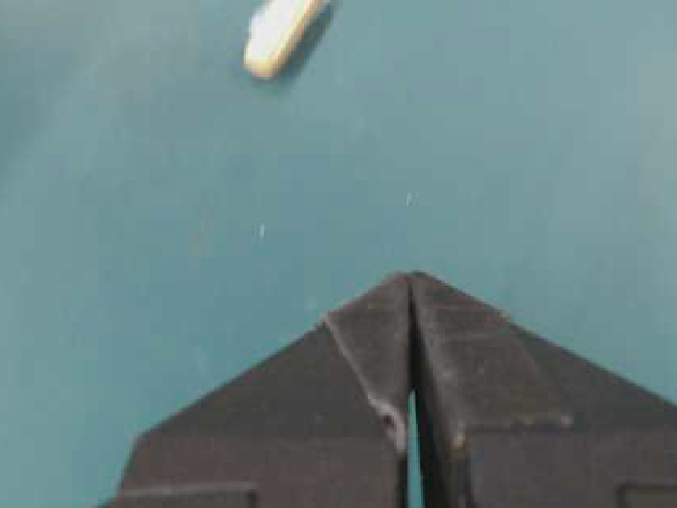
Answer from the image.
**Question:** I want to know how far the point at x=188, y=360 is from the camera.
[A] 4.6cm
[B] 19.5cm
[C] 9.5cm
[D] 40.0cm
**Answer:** B

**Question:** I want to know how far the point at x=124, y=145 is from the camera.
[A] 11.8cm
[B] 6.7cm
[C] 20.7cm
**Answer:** C

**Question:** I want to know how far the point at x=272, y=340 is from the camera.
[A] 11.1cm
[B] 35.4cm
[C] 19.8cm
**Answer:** C

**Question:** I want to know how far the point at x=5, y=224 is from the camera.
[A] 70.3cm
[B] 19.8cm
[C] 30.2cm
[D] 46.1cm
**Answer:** B

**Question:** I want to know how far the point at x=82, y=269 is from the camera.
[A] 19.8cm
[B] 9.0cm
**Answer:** A

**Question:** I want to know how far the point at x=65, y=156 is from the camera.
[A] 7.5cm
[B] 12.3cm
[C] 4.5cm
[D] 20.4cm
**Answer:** D

